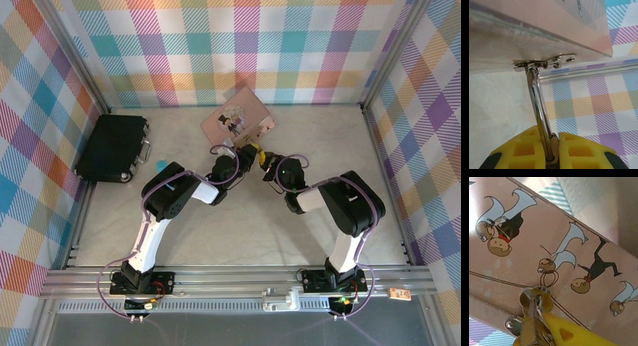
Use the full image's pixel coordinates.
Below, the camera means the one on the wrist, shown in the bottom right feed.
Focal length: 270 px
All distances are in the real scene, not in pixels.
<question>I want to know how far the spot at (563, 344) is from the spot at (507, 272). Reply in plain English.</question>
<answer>Roughly 6.5 centimetres.</answer>
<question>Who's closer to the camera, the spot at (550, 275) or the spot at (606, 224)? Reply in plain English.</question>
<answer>The spot at (550, 275).</answer>
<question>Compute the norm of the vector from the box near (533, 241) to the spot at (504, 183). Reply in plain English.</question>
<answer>They're about 3.5 centimetres apart.</answer>
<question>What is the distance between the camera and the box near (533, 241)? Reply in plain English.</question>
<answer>15.7 centimetres from the camera.</answer>
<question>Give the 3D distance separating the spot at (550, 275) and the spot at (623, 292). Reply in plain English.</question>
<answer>5.2 centimetres or so.</answer>
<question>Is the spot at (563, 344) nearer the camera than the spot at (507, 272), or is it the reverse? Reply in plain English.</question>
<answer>Closer: the spot at (563, 344)</answer>
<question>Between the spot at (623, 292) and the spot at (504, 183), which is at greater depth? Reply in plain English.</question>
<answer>The spot at (623, 292) is the more distant one.</answer>
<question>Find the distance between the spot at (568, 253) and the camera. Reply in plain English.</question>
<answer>Approximately 16.4 centimetres.</answer>
